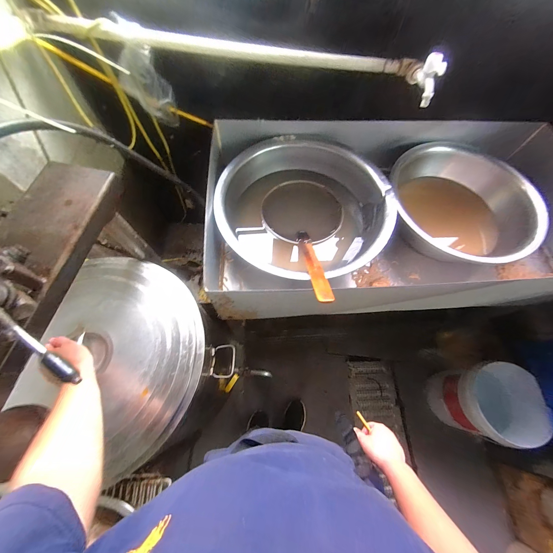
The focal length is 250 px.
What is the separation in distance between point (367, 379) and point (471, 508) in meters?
0.805

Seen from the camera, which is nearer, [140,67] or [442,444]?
[140,67]

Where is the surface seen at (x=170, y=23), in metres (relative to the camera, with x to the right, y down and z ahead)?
(-0.290, -0.691, 0.674)

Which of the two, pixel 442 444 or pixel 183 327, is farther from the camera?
pixel 442 444

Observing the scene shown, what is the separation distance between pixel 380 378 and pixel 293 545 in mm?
1338

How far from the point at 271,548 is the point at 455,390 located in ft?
4.273

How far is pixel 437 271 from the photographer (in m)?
0.907

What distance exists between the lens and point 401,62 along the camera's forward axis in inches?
24.65

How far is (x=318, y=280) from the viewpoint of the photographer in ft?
2.014

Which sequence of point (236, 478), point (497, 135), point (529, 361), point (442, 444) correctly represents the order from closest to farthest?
point (236, 478) < point (497, 135) < point (529, 361) < point (442, 444)

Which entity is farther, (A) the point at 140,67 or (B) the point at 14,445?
(A) the point at 140,67

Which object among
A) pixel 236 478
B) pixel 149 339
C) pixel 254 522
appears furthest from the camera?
pixel 149 339

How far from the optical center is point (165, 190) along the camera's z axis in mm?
1102

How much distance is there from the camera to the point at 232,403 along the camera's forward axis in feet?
4.088

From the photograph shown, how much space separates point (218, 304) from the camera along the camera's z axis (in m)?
0.662

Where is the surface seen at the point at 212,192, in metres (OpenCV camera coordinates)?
(-0.194, -0.254, 0.747)

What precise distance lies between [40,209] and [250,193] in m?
0.606

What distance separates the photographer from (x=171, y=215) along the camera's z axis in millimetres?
1166

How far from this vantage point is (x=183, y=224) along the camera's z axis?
47.81 inches

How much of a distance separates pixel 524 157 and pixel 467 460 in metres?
1.488

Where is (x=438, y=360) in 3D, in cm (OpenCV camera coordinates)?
(93.9, 48.8, 142.9)

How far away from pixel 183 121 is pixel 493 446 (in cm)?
197.8

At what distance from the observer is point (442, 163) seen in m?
0.901
